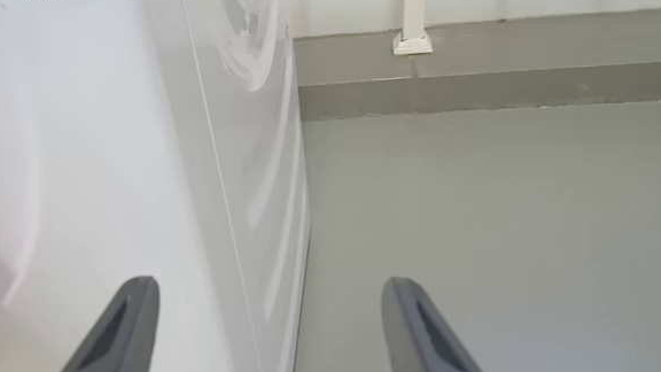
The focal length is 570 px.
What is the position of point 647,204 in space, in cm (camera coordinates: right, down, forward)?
(41.0, 2.6, 78.8)

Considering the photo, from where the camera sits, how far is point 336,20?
43.05 inches

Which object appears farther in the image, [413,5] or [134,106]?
[413,5]

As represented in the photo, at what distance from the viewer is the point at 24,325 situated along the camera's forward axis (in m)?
0.324

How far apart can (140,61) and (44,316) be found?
18.6 cm

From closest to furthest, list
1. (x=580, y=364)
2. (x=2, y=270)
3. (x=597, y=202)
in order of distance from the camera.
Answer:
(x=2, y=270) < (x=580, y=364) < (x=597, y=202)

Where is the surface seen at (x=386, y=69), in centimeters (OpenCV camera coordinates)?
(9.5, -20.1, 100.9)

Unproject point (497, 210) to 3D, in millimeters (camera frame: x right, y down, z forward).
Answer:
(224, 36, 800)

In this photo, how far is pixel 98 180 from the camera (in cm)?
25.9

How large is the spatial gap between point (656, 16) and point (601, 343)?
777 mm

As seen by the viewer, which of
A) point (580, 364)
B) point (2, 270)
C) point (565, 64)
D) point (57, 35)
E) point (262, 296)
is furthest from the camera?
point (565, 64)

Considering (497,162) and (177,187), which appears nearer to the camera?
(177,187)

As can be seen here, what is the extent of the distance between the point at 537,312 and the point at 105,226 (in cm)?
51.9

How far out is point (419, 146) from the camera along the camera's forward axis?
3.091ft

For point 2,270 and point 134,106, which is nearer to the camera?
point 134,106

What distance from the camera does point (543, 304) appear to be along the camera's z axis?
0.656 metres

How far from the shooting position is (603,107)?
0.998 meters

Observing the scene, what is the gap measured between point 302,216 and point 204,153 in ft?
1.243

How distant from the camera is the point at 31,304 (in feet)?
1.028

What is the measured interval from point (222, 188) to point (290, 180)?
0.266m

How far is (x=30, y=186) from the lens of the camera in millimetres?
269

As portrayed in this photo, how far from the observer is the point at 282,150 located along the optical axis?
528 millimetres

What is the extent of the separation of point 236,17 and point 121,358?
1.041 ft
